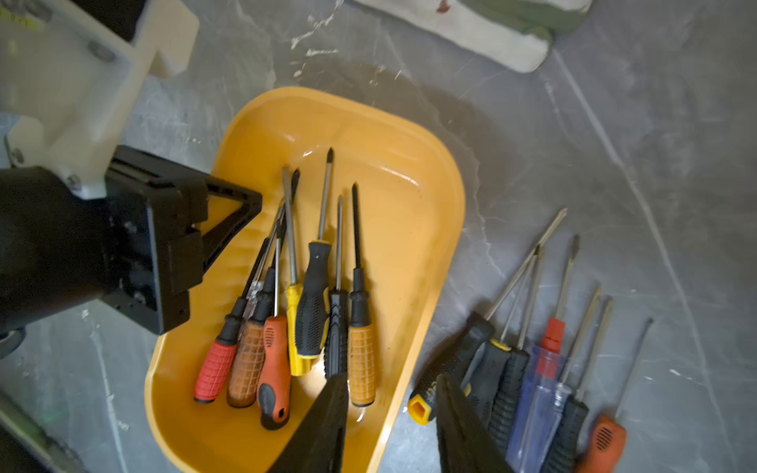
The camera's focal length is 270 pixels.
What is the remaining forward travel for the fingers to reach the screwdriver near (311, 324)?
1) 153 millimetres
2) 87 millimetres

2)

If the gripper were to line up with the screwdriver near (311, 324), would it shift left or right?
1) right
2) left

2)

